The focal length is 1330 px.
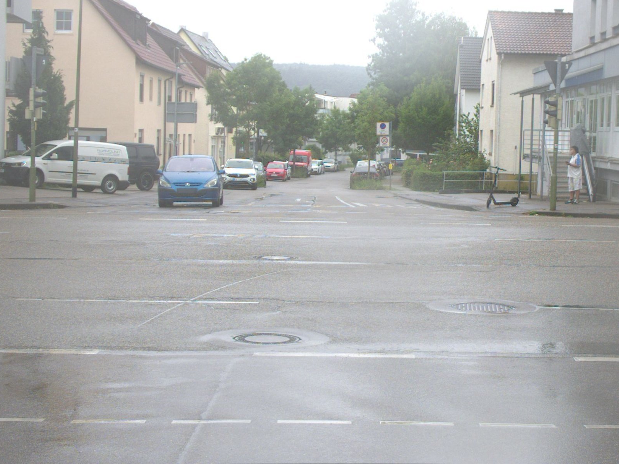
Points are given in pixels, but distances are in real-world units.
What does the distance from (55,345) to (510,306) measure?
569cm

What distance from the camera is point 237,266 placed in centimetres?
1990

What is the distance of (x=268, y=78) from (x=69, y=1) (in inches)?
600

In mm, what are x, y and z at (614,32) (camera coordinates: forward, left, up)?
(44143, -10196, 6638)

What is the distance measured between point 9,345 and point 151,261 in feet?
25.0

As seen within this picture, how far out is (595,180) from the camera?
39.3m

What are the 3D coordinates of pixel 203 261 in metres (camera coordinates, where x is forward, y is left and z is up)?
(20.33, 1.63, -0.45)

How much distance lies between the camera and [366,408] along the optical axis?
390 inches

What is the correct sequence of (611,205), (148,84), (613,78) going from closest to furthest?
(611,205) → (613,78) → (148,84)

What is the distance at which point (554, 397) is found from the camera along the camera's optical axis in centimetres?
1043

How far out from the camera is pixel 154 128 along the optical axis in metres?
69.3

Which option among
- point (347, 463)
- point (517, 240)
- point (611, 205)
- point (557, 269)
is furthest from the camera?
point (611, 205)

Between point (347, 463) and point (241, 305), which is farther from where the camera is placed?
point (241, 305)

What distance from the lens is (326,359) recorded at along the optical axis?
12449 millimetres

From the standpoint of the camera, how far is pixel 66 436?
869 cm

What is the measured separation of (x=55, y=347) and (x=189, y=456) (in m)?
4.93

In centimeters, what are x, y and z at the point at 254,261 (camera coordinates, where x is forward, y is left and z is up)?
(2074, 85, -45)

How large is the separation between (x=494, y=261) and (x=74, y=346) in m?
9.59

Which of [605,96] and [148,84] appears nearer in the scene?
[605,96]

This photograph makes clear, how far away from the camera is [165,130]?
240 ft

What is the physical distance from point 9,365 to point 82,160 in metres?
35.9

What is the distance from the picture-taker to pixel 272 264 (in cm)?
2011
